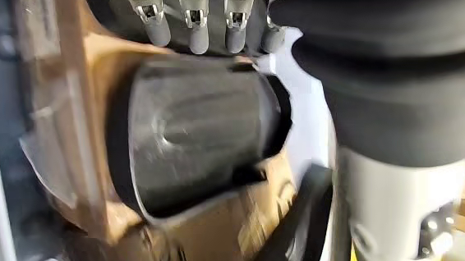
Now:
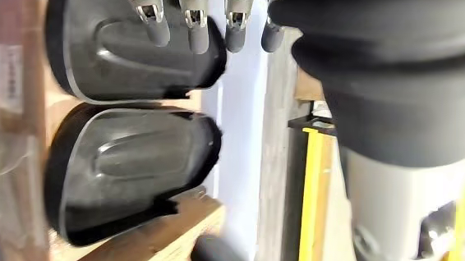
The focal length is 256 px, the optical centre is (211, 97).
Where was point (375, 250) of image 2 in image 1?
on the gripper
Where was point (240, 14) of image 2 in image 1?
on the gripper
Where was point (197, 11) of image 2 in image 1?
on the gripper
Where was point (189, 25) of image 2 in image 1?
on the gripper
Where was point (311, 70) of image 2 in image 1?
on the gripper
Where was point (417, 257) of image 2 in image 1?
on the gripper
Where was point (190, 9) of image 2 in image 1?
on the gripper
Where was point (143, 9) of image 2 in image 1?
on the gripper
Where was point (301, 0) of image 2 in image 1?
on the gripper
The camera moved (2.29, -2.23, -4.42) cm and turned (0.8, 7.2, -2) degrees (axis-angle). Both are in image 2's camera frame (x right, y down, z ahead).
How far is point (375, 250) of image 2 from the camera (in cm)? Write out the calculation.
Match in image 1: it moves with the camera, so can't triangulate
Depth by eye: about 6.9 cm
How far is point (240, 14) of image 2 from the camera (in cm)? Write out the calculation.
Match in image 1: it moves with the camera, so can't triangulate
Depth by eye: about 14.2 cm
